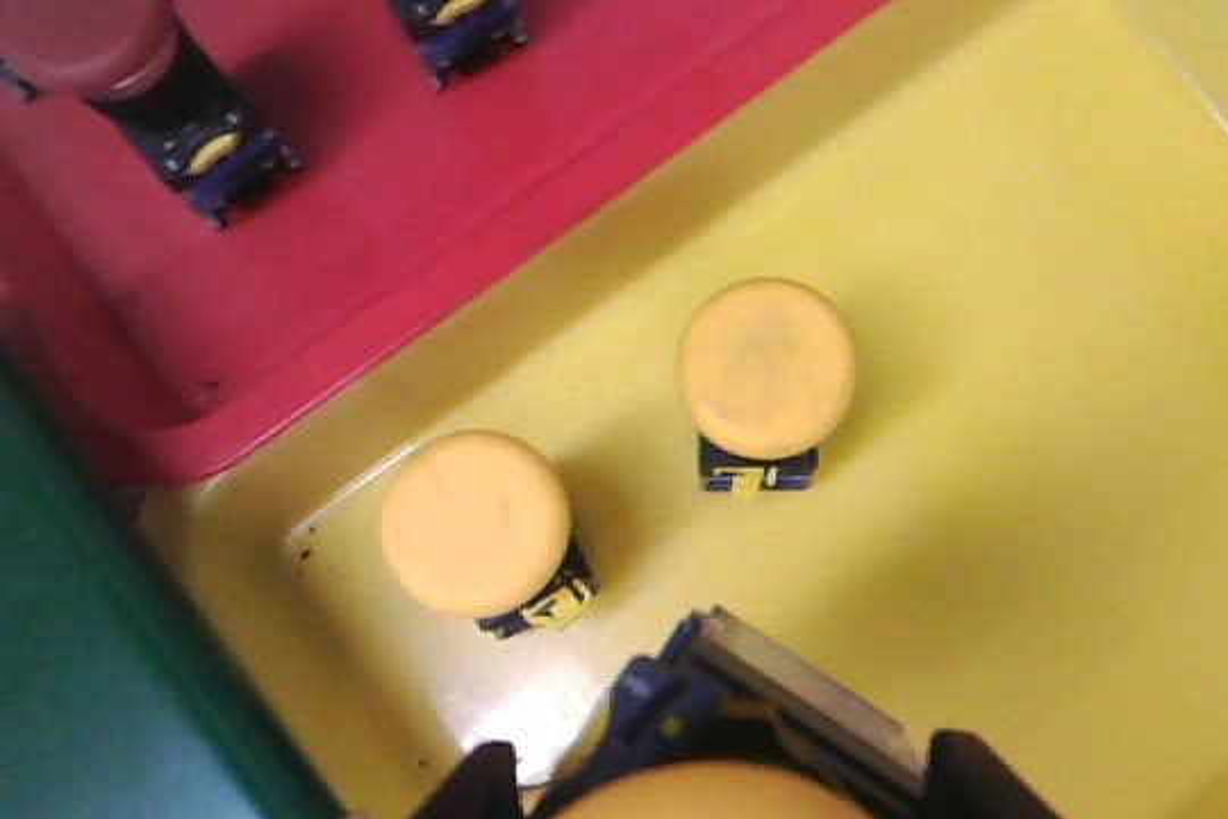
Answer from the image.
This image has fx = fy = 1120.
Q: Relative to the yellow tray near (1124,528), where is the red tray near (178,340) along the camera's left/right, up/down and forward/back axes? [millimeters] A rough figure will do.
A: left by 254, up by 51 and forward by 0
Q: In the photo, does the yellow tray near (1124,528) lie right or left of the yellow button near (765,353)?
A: right
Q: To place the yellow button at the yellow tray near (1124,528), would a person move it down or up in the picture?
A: down
